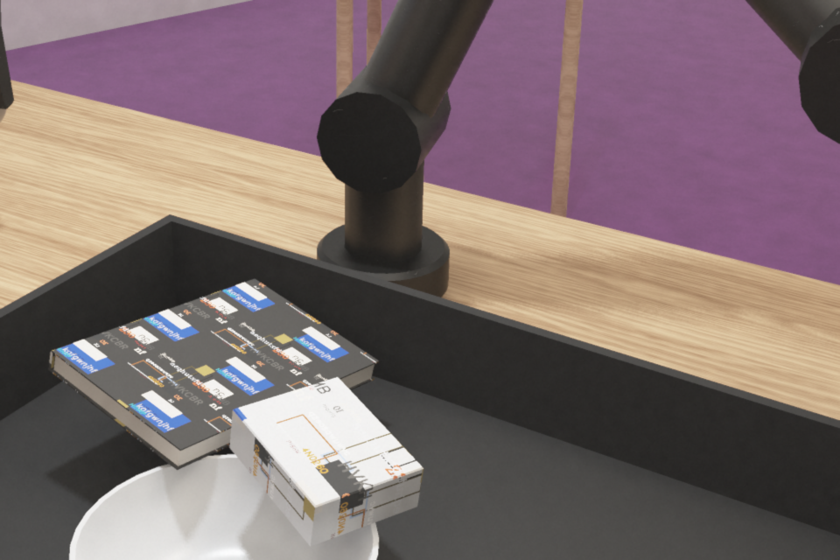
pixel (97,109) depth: 148.3 cm
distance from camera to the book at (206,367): 94.1 cm
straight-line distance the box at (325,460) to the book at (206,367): 14.4 cm
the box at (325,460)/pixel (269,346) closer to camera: the box at (325,460)
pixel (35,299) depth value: 99.4 cm
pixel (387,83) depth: 107.1 cm
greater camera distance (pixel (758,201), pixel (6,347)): pixel (758,201)
